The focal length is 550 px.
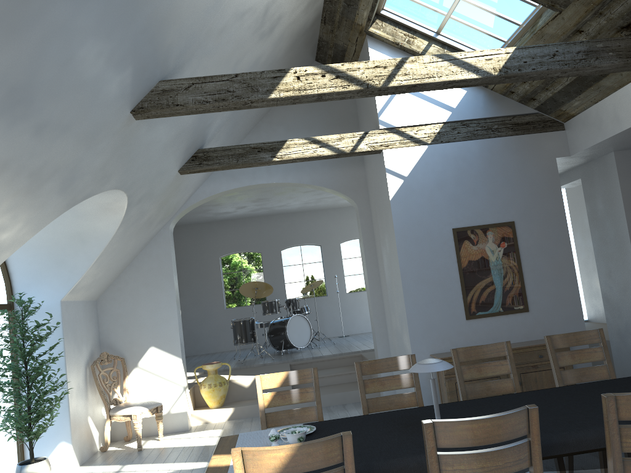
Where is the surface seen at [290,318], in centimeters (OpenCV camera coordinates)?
(-46, 151, 1006)

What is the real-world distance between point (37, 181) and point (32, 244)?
7.77 feet

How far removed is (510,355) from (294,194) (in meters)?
6.72

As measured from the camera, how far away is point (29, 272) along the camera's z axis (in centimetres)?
595

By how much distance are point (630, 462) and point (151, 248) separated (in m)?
6.19

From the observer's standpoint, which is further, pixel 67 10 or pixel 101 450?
pixel 101 450

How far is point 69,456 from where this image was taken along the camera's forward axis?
5828 millimetres

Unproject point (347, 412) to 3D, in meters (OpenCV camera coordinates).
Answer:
(0.41, 2.24, 6.95)

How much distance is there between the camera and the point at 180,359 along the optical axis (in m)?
7.15

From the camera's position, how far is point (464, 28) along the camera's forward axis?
238 inches

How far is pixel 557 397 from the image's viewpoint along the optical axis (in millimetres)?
3311

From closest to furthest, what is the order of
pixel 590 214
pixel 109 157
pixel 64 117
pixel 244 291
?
pixel 64 117, pixel 109 157, pixel 590 214, pixel 244 291

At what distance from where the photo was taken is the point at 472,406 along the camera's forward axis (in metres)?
3.37

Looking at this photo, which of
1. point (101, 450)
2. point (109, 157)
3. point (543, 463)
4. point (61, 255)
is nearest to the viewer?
point (543, 463)

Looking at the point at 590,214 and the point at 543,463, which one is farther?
the point at 590,214

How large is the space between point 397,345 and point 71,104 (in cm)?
477

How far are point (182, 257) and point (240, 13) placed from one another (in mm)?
8518

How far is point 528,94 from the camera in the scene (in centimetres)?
623

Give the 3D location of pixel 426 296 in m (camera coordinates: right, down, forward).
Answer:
(1.25, 0.68, 6.16)

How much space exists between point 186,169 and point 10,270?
7.15 feet

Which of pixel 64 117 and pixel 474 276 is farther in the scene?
pixel 474 276

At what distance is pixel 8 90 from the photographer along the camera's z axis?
2.89 meters

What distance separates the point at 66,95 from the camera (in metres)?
3.35
